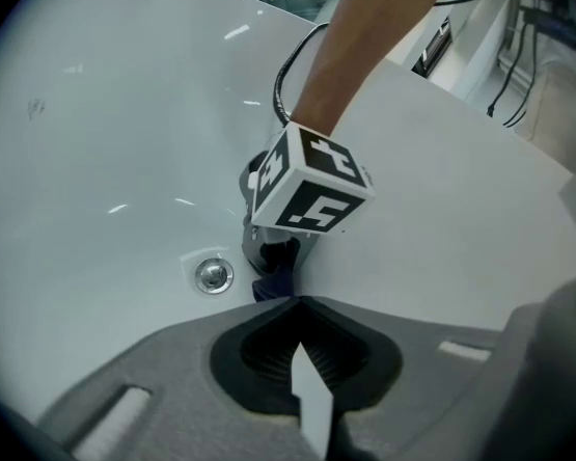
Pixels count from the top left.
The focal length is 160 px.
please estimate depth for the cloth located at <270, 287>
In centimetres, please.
20 centimetres or so.
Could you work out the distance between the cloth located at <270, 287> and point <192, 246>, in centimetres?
17 centimetres
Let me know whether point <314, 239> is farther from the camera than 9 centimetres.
yep
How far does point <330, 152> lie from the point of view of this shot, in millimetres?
Roughly 107 millimetres.
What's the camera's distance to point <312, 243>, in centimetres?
About 20 centimetres.
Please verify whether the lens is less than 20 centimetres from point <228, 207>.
nope
